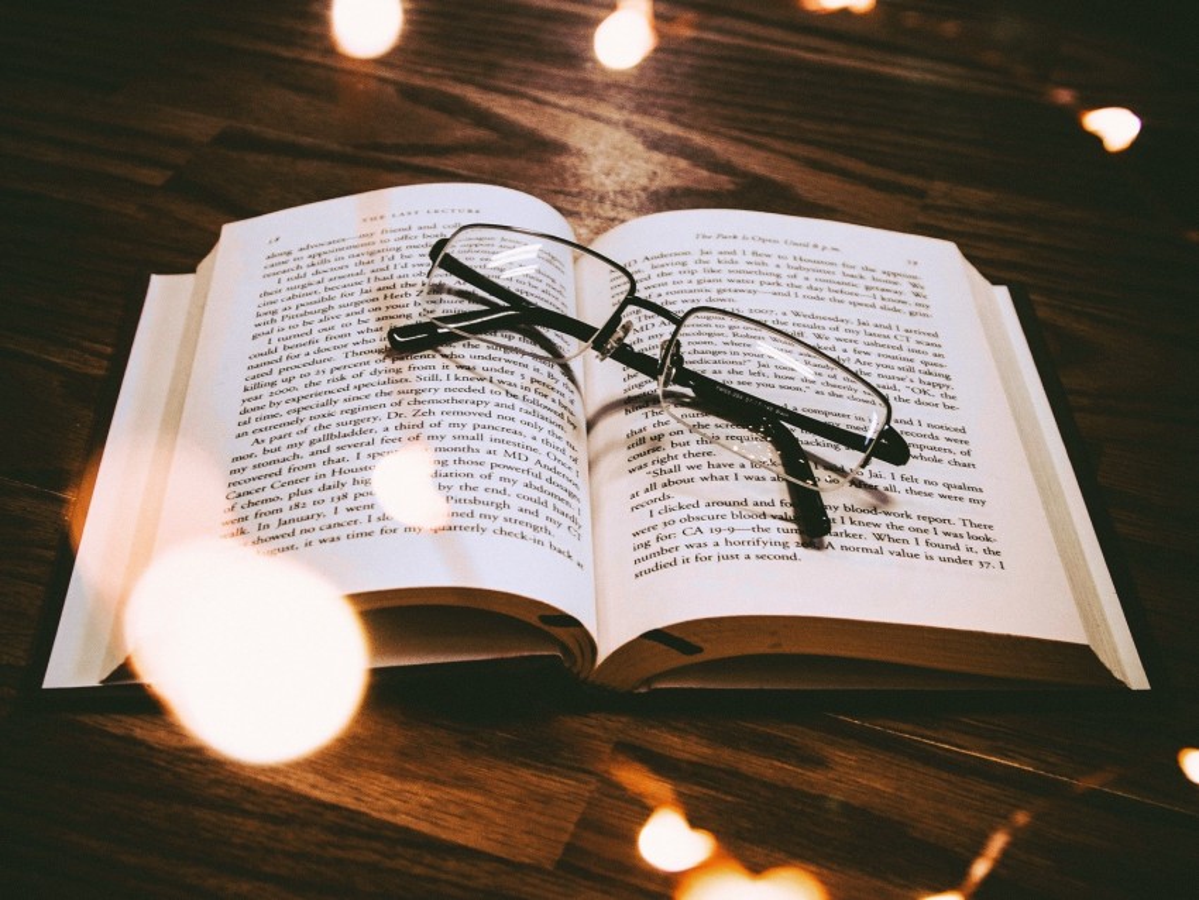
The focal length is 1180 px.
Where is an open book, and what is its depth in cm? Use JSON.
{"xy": [603, 464], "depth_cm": 31.0}
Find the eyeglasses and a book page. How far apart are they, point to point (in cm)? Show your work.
Eyeglasses: at (689, 368), depth ≈ 32.5 cm
Book page: at (880, 519), depth ≈ 29.5 cm
Difference across the image ≈ 6.1 cm
Depth difference = 32.5 − 29.5 = 3.0 cm
Distance = √(difference across the image² + depth difference²) = √(6.1² + 3.0²) = 6.8 cm
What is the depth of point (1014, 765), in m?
0.28
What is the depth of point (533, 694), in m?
0.29
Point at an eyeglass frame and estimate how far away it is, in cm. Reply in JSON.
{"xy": [653, 367], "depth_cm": 32.0}
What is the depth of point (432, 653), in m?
0.28
